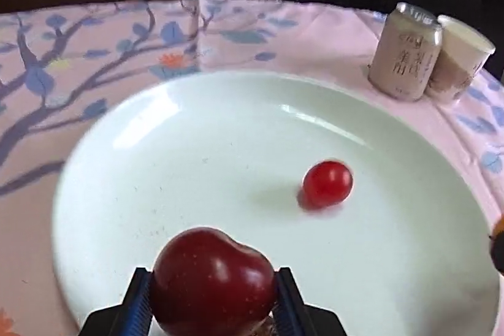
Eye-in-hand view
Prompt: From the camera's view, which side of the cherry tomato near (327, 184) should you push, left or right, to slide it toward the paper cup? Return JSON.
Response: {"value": "left"}

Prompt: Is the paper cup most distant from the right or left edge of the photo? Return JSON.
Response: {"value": "left"}

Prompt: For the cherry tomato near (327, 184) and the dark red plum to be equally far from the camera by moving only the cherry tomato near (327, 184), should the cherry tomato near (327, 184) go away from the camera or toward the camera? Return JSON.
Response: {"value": "toward the camera"}

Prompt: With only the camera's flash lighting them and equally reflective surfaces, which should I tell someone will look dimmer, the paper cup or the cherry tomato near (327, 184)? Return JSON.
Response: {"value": "the paper cup"}

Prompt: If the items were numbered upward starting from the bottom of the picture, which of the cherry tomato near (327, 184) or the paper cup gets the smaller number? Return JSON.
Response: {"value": "the cherry tomato"}

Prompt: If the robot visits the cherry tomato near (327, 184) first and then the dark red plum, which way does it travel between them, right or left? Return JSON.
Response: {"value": "left"}

